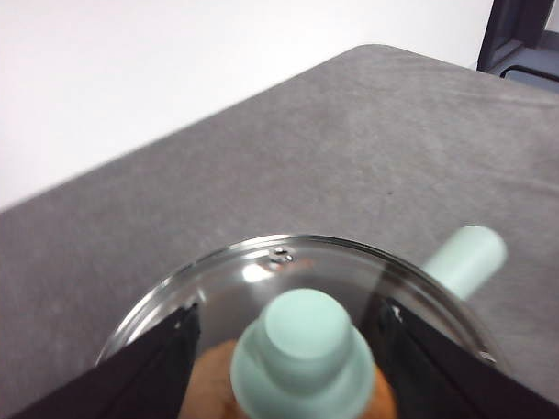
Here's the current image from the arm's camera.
camera range to the spot at pixel x=76, y=29:
42.6 cm
the spot at pixel x=368, y=340 distance from the spot at pixel x=68, y=279:
29.2 cm
the spot at pixel x=93, y=319 distance to camera:
34.7 cm
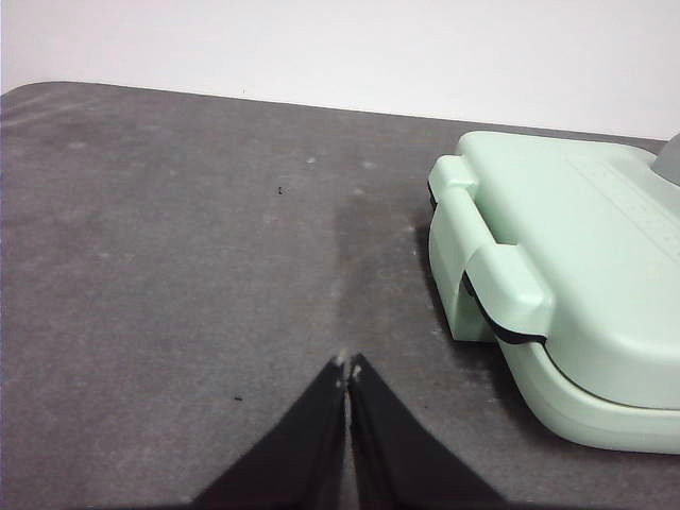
camera range to the spot at pixel x=339, y=441:
10.4 cm
the spot at pixel x=352, y=174 distance from the spot at pixel x=269, y=112:
20.7 cm
the spot at pixel x=346, y=338 distance to camera:
29.9 cm
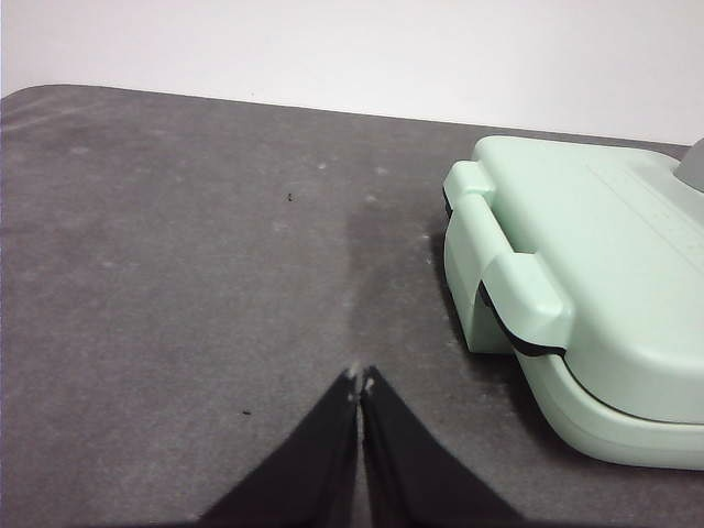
camera range to the spot at pixel x=41, y=288:
31.4 cm
the spot at pixel x=166, y=384 distance from the spot at pixel x=332, y=472:
20.8 cm
the spot at pixel x=332, y=472 distance to camera:
8.0 cm
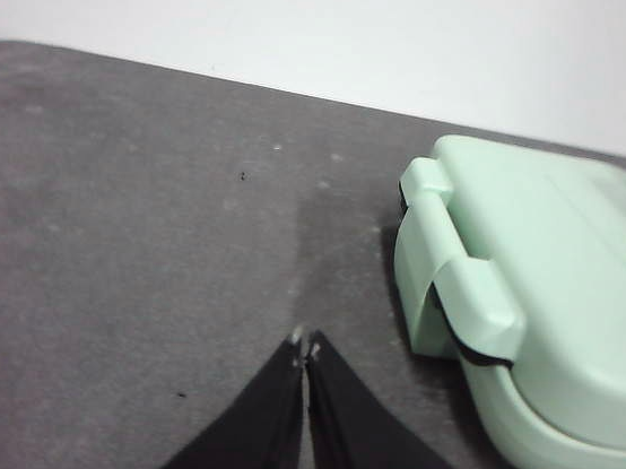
camera range to the spot at pixel x=176, y=5:
64.1 cm
the spot at pixel x=107, y=285 distance from the spot at pixel x=127, y=171:
14.9 cm
the spot at pixel x=127, y=171 distance to camera:
42.6 cm
